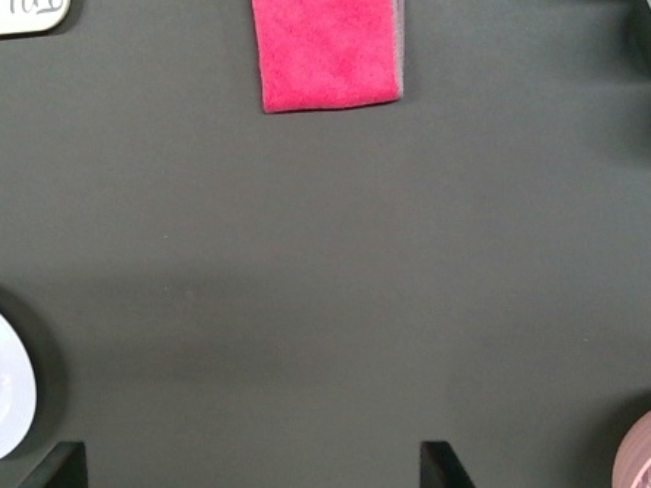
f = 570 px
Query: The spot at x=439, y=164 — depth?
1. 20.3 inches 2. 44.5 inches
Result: 1.
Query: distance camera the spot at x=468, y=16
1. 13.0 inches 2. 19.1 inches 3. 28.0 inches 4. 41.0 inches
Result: 2.
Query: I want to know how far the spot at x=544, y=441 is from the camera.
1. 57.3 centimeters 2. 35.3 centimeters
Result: 1.
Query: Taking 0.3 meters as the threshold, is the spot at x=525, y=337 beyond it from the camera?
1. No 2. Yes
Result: 2.
